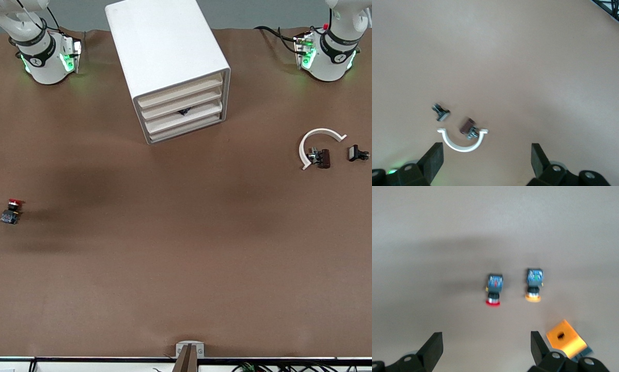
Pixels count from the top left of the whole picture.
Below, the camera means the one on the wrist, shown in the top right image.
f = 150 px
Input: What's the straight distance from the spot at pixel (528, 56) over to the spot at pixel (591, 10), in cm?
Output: ~25.1 cm
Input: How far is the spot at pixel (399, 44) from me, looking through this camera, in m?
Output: ~0.563 m
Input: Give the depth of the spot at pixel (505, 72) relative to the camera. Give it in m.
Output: ~0.552 m
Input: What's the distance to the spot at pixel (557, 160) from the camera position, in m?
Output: ~0.601 m
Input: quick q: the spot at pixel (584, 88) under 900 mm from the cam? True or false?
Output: true
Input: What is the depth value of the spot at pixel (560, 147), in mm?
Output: ~590 mm
